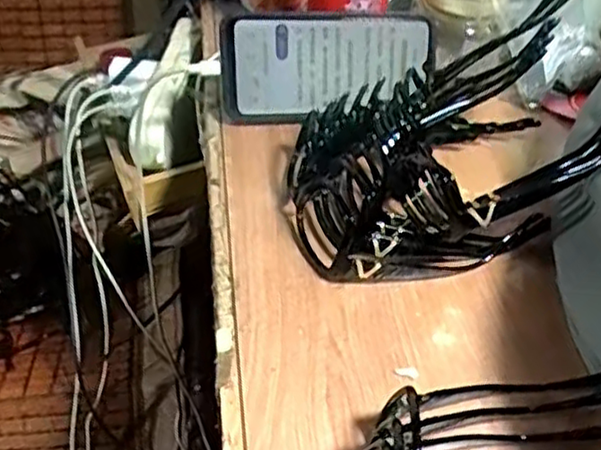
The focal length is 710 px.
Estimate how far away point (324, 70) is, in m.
0.535
